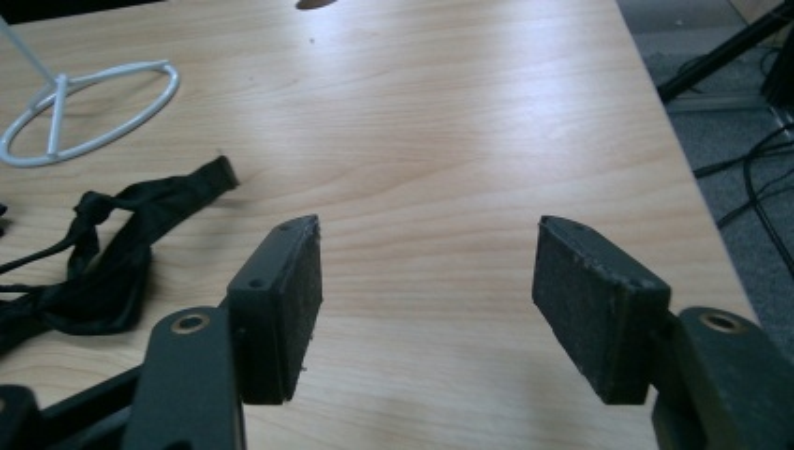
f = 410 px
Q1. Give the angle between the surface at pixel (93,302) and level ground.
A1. 56 deg

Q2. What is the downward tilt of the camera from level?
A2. 47 deg

